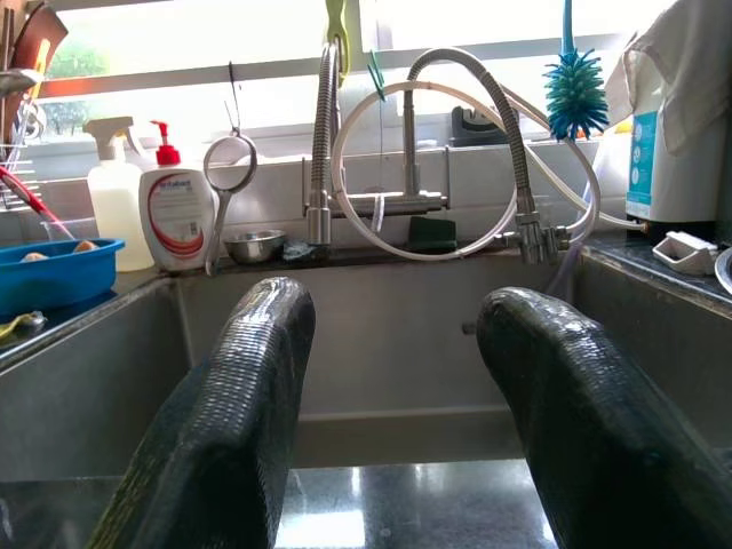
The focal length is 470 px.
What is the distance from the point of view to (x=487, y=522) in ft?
0.497

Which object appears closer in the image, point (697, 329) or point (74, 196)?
point (697, 329)

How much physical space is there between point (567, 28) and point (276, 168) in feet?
1.279

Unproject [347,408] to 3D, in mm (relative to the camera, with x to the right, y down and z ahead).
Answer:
(-32, 192, 642)

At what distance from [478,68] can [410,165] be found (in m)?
0.142

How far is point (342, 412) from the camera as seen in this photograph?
64.3 cm

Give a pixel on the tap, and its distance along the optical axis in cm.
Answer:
(378, 206), 55.7 cm

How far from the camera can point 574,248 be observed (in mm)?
566

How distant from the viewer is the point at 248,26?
2.176ft

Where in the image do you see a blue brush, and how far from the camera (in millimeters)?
(577, 96), 456 millimeters

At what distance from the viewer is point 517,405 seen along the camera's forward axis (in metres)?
0.090

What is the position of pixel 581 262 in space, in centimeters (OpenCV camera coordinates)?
(25.8, -1.1, 55.7)

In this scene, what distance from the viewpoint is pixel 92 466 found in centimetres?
41.9

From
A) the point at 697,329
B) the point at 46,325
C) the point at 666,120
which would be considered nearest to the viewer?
the point at 697,329

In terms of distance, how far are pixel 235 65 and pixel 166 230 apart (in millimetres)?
242

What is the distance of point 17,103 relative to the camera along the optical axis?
0.591m

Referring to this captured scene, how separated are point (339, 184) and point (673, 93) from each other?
1.223 feet

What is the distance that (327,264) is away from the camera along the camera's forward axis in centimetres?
59.5

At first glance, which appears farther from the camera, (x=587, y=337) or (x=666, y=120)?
(x=666, y=120)
